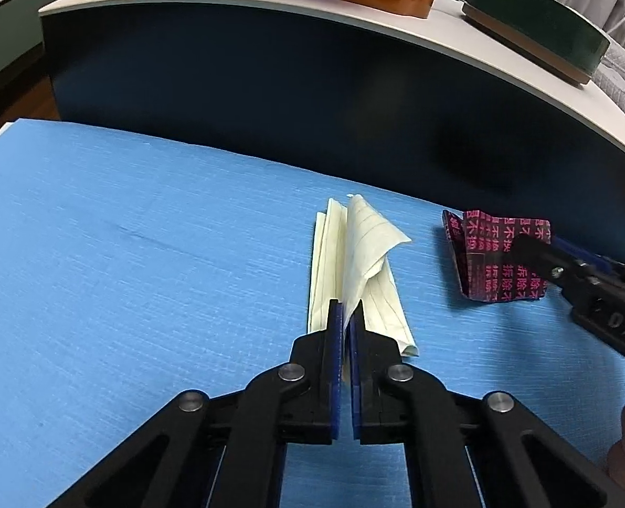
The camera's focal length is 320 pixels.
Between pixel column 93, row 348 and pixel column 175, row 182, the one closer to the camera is pixel column 93, row 348.
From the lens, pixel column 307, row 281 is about 157 mm away.
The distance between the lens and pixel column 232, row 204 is 177 mm.
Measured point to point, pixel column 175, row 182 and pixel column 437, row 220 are 165 mm apart.
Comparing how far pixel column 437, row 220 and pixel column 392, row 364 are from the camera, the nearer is pixel column 392, row 364.
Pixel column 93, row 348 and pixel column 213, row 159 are 133 mm apart.
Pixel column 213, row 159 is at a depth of 194 mm.
